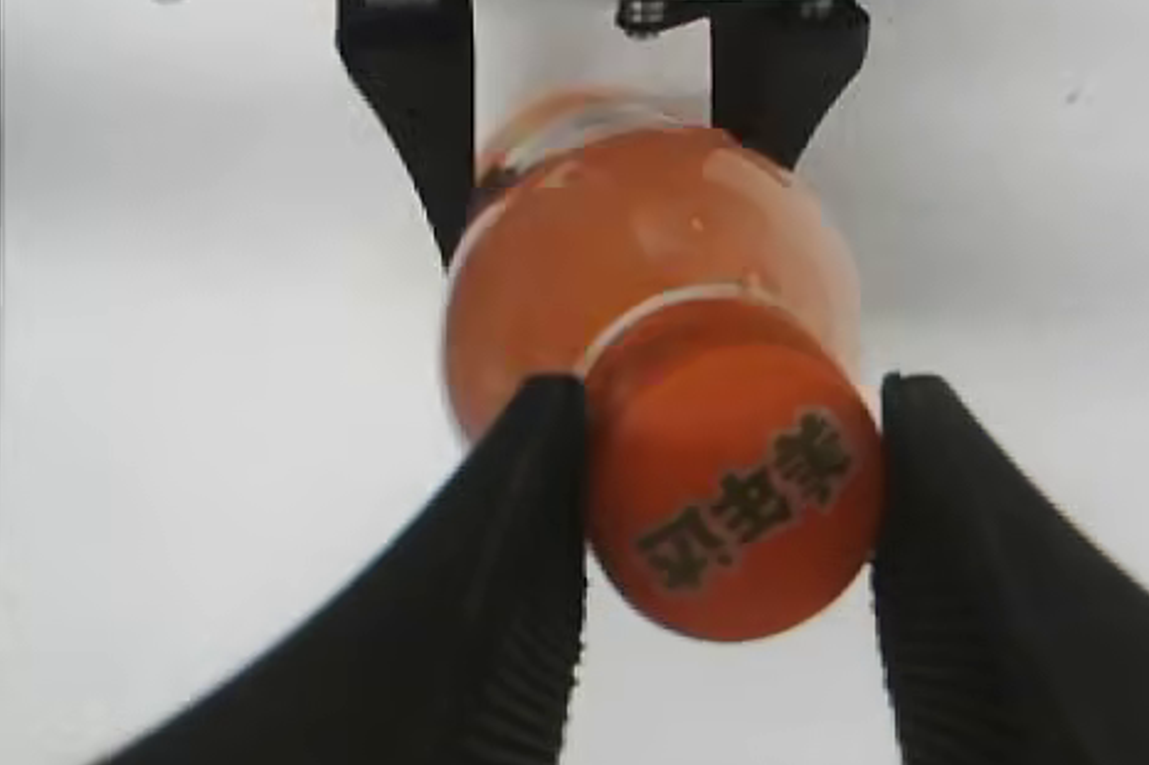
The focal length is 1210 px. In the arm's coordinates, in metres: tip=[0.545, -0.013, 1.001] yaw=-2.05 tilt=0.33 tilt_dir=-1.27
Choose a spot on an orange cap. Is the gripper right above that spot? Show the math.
Orange cap: at (733, 497)
Going straight down, the gripper lands at: (736, 474)
Error right in the image ≈ -0.003 m
Error up in the image ≈ 0.003 m
Image right, in the arm's axes = (cos(yaw), sin(yaw)) = (cos(-2.05), sin(-2.05)) = (-0.461, -0.887)
Image up, in the arm's axes = (-sin(yaw), cos(yaw)) = (0.887, -0.461)
Move = error right × image right + error up × image up = -0.003 × (-0.461, -0.887) + 0.003 × (0.887, -0.461) = (0.004, 0.001) m
Goal = tip + move = (0.545, -0.013) + (0.004, 0.001) = (0.549, -0.012) m
Distance to move = √(0.004² + 0.001²) = 0.004 m
Lined up (within 0.02 m)? 0.004 < 0.02, so yes
